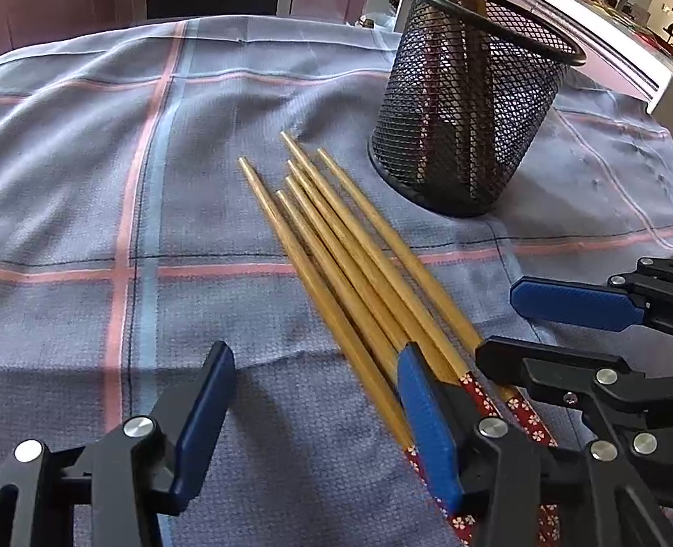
[request] What is the distance between the camera and pixel (153, 92) (centimeters)?
[reply] 20 cm
[request] Depth to pixel (89, 421), please. Report lengths in centimeters.
[reply] 10 cm
[request] Which one is deeper in the image, pixel (218, 126) or pixel (243, 349)?
[reply] pixel (218, 126)
[request] Can you tell how far pixel (526, 40) is from the camera (centimeters)?
[reply] 11 cm
[request] What's the depth to pixel (229, 377) (centimeters)?
[reply] 11 cm
[request] Quick one: depth of pixel (394, 519) (centimeters)?
[reply] 10 cm
[request] What is the direct line distance between pixel (229, 377) and pixel (89, 421) (centimeters)?
[reply] 5 cm
